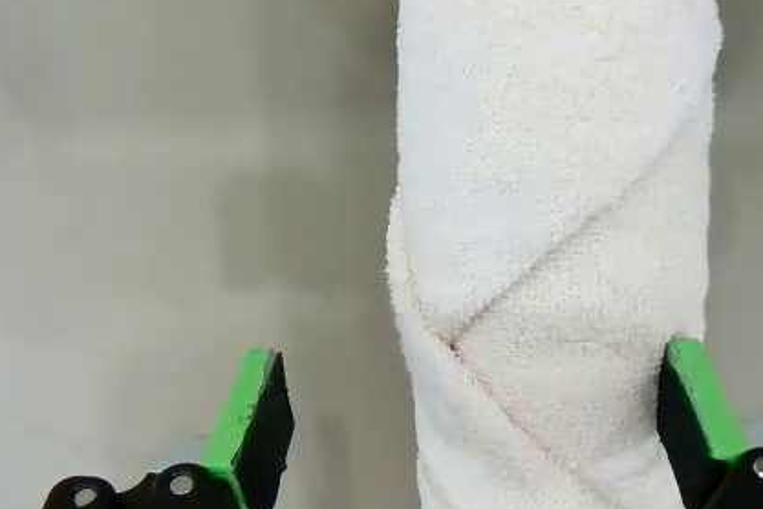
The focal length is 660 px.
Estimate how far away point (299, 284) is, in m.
0.191
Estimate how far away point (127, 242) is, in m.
0.187
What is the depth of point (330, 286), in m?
0.191
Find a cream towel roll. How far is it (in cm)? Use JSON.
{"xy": [551, 222], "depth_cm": 12.9}
